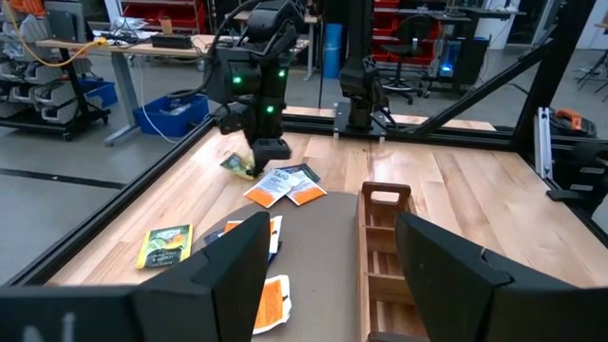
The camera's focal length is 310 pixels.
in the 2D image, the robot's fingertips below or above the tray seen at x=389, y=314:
above
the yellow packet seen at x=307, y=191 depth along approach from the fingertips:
390 mm
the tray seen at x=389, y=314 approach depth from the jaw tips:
169 mm
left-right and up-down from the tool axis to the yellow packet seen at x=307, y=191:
left: 10 mm; down: 153 mm
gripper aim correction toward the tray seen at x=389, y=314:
right: 82 mm; down: 207 mm
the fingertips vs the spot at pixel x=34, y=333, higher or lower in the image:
higher
